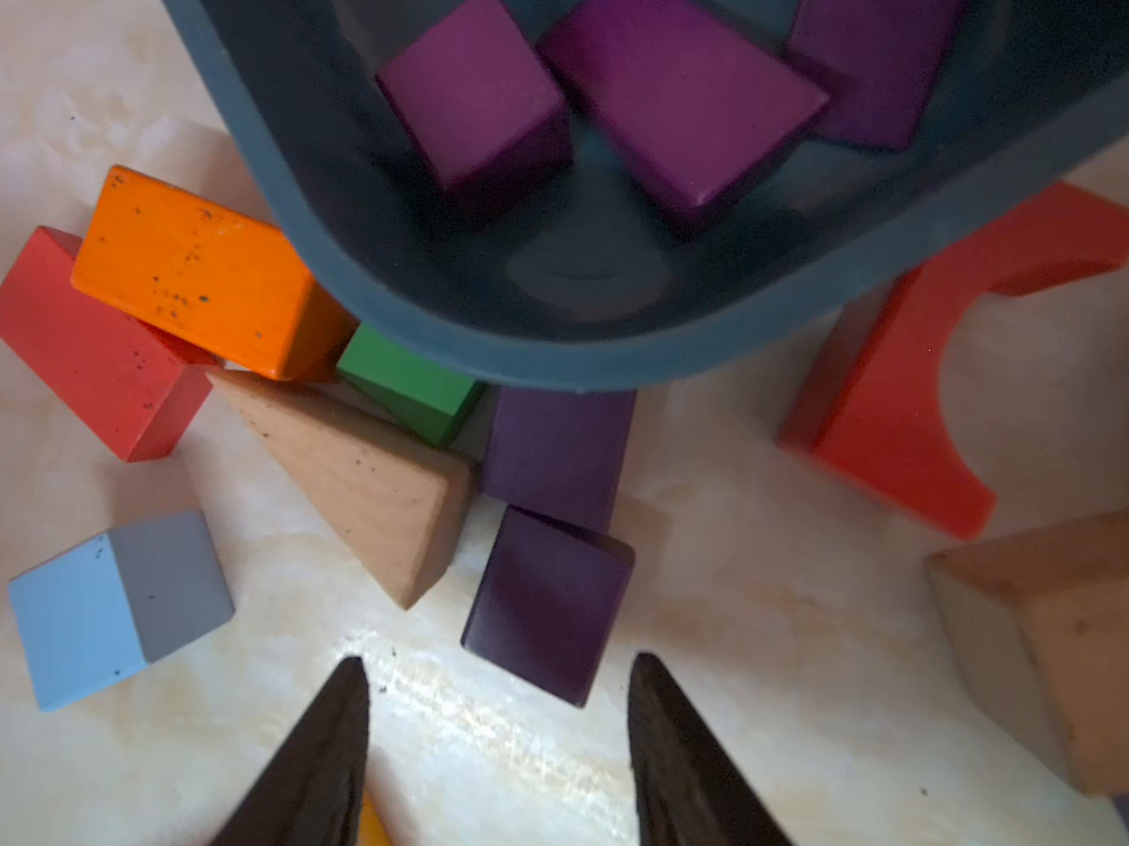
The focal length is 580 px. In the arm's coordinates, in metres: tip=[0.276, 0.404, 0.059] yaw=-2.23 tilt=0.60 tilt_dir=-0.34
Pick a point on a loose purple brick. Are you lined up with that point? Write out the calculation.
Loose purple brick: pixel (547, 606)
Spot straight below the gripper: (522, 633)
Offset right in the image ≈ 0.006 m
Offset up in the image ≈ 0.006 m
Image right, in the arm's axes = (cos(yaw), sin(yaw)) = (cos(-2.23), sin(-2.23)) = (-0.612, -0.790)
Image up, in the arm's axes = (-sin(yaw), cos(yaw)) = (0.790, -0.612)
Move = offset right × image right + offset up × image up = 0.006 × (-0.612, -0.790) + 0.006 × (0.790, -0.612) = (0.001, -0.008) m
New position = tip + move = (0.276, 0.404) + (0.001, -0.008) = (0.277, 0.396) m
Distance to move = √(0.001² + (-0.008)²) = 0.008 m
Lined up (within 0.02 m)? 0.008 < 0.02, so yes
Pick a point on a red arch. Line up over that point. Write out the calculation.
Red arch: pixel (914, 365)
Spot straight below the gripper: (522, 633)
Offset right in the image ≈ 0.071 m
Offset up in the image ≈ 0.051 m
Image right, in the arm's axes = (cos(yaw), sin(yaw)) = (cos(-2.23), sin(-2.23)) = (-0.612, -0.790)
Image up, in the arm's axes = (-sin(yaw), cos(yaw)) = (0.790, -0.612)
Move = offset right × image right + offset up × image up = 0.071 × (-0.612, -0.790) + 0.051 × (0.790, -0.612) = (-0.003, -0.087) m
New position = tip + move = (0.276, 0.404) + (-0.003, -0.087) = (0.273, 0.317) m
Distance to move = √((-0.003)² + (-0.087)²) = 0.087 m
Lined up before the move (within 0.02 m)? 0.087 ≥ 0.02, so no
